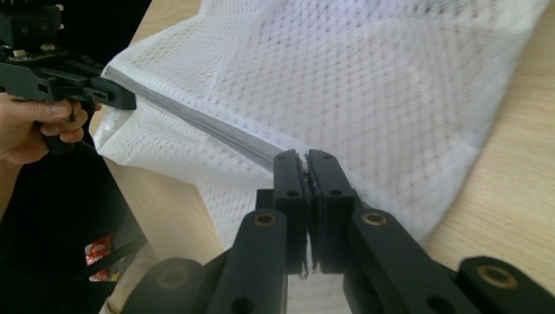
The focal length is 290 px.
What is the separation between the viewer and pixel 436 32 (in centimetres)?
14.7

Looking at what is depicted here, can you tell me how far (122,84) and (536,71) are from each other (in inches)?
10.48

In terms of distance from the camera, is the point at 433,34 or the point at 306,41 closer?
the point at 433,34

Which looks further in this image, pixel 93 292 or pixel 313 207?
pixel 93 292

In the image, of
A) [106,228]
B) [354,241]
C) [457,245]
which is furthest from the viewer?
[106,228]

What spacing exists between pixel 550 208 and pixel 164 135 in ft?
0.715

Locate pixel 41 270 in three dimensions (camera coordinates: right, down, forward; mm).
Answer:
(-369, 178, 442)

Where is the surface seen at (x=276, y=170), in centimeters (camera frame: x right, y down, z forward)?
(0.0, 0.5, 9.2)

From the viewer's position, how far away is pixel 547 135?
0.379ft

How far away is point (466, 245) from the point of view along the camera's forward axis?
0.402ft

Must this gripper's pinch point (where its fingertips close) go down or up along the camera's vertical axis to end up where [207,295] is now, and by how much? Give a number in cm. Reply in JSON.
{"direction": "down", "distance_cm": 2.0}

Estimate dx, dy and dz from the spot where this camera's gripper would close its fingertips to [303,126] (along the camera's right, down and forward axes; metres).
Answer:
(0.007, -0.025, 0.059)

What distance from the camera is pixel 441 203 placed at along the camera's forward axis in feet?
0.425

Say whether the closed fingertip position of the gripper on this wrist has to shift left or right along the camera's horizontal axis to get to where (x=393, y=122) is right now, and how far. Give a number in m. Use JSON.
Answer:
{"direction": "right", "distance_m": 0.052}

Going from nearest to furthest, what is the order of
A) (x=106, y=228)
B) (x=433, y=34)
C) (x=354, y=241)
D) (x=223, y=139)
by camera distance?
1. (x=354, y=241)
2. (x=433, y=34)
3. (x=223, y=139)
4. (x=106, y=228)

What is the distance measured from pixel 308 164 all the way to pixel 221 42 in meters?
0.186

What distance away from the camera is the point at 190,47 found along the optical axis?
0.247 m

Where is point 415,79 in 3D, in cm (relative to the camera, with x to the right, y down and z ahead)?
(7.5, -4.2, 15.2)

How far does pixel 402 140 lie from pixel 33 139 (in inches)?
13.48

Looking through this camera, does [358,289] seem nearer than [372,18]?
Yes

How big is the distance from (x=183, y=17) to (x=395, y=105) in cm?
33.7

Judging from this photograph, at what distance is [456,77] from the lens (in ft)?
0.461

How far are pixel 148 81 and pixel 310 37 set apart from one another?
4.98 inches

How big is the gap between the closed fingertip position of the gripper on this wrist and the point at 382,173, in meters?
0.048

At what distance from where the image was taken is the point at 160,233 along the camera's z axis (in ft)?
0.887

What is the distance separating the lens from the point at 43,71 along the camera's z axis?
0.239 meters

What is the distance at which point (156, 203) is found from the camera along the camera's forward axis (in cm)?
29.0
